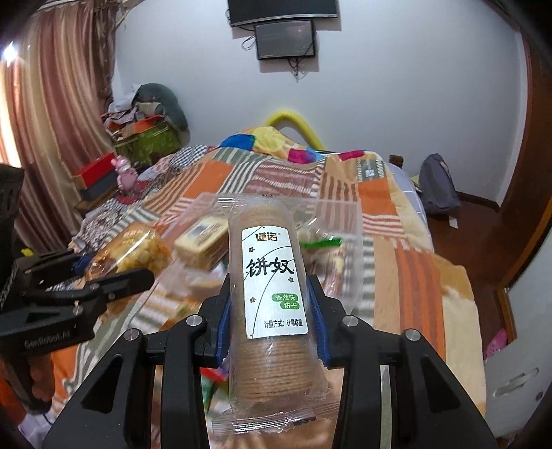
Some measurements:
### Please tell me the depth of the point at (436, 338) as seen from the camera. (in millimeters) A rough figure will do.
165

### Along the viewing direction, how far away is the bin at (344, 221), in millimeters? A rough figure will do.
280

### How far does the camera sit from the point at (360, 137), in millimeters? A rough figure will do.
1328

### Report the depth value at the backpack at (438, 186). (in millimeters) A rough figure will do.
1095

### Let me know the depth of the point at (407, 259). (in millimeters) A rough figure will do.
260

